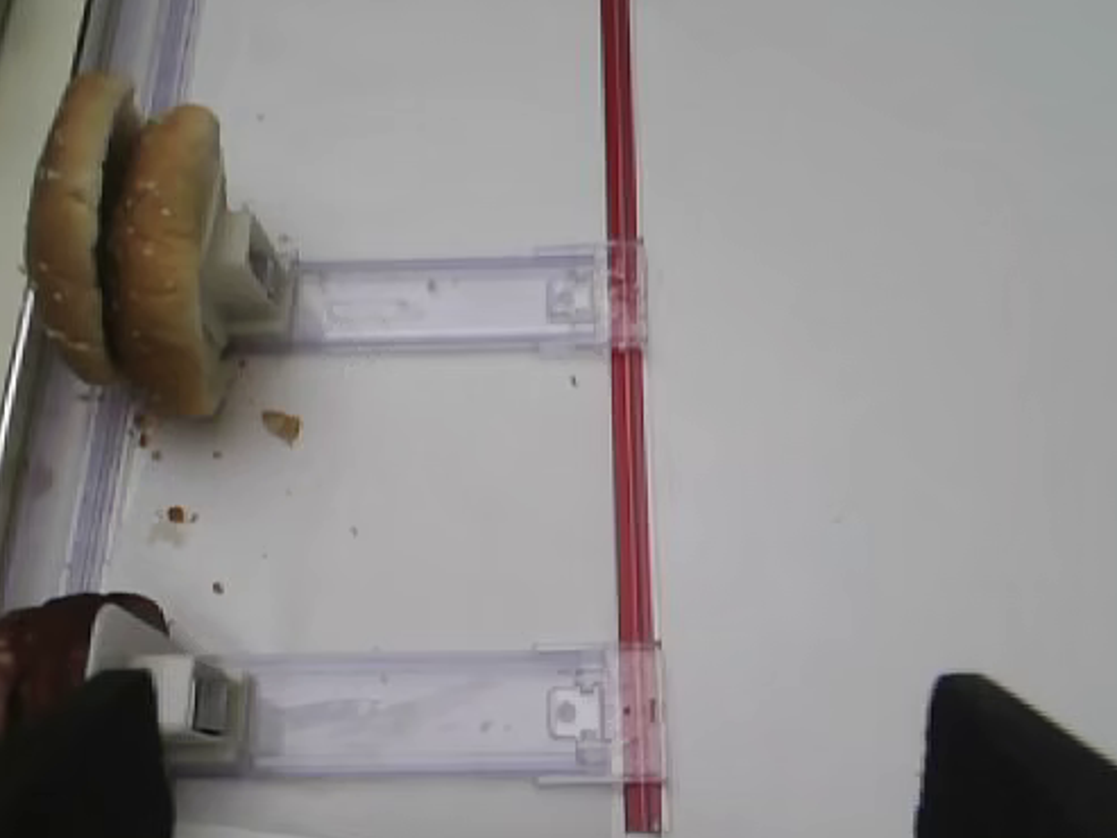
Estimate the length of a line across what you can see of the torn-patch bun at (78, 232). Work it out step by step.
Actual size ≈ 7.7 cm
Edges: (66, 360), (94, 73)
Apparent size = sqrt((94 - 66)^2 + (360 - 73)^2) = 288 px
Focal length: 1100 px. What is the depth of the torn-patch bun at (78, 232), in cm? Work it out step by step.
Depth = focal length * actual size / apparent size = 1100 * 7.7 / 288 = 29.4 cm
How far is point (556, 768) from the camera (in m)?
0.304
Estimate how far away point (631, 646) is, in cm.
31.6
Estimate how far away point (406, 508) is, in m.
0.336
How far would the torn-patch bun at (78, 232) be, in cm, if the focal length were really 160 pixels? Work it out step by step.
Depth = focal length * actual size / apparent size = 160 * 7.7 / 288 = 4.3 cm
